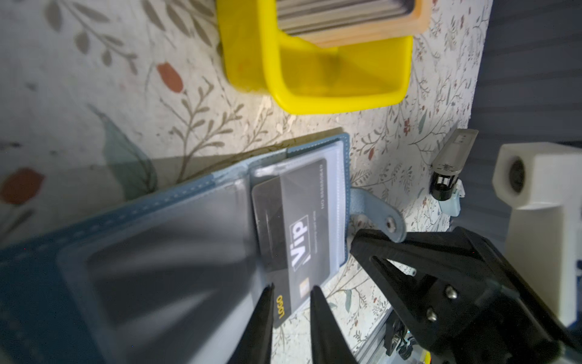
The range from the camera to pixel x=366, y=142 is 6.8in.
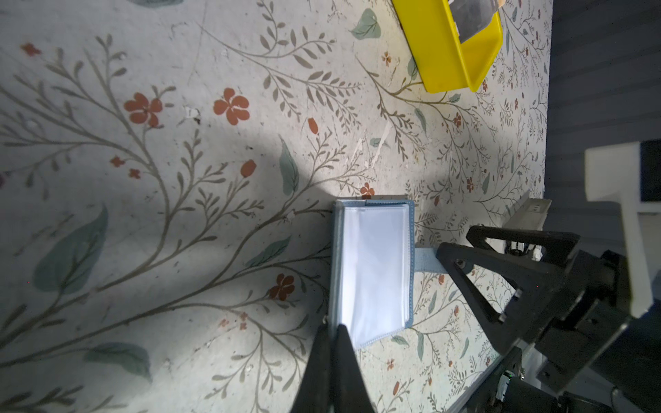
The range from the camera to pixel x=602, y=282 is 5.2in.
